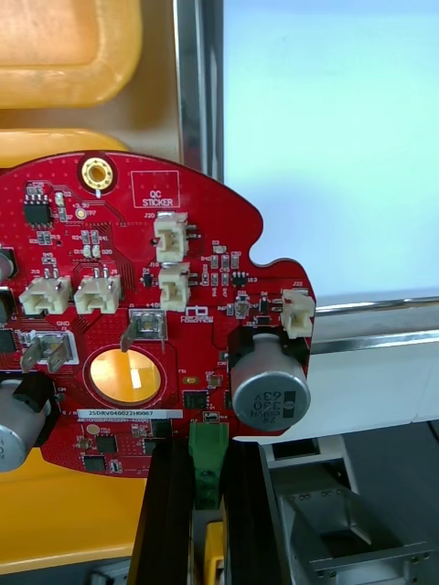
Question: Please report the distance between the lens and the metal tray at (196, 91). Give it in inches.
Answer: 7.1

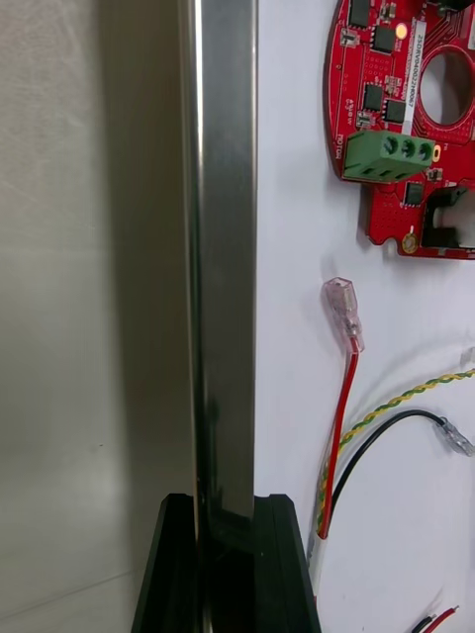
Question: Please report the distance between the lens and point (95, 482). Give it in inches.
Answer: 5.3

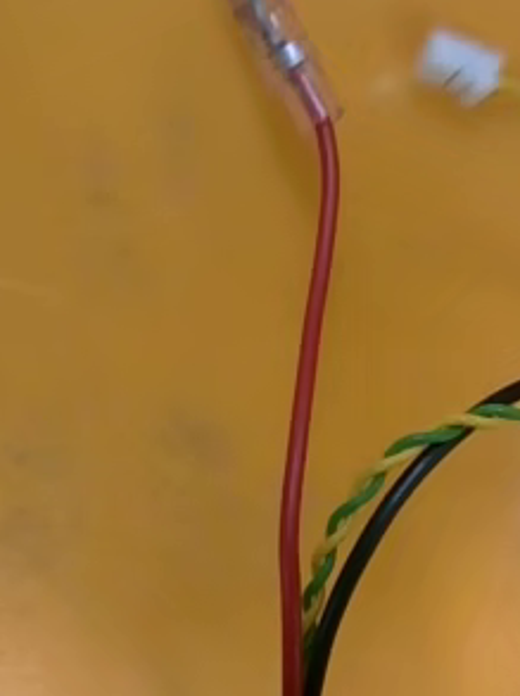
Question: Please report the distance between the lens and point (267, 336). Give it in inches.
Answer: 4.7

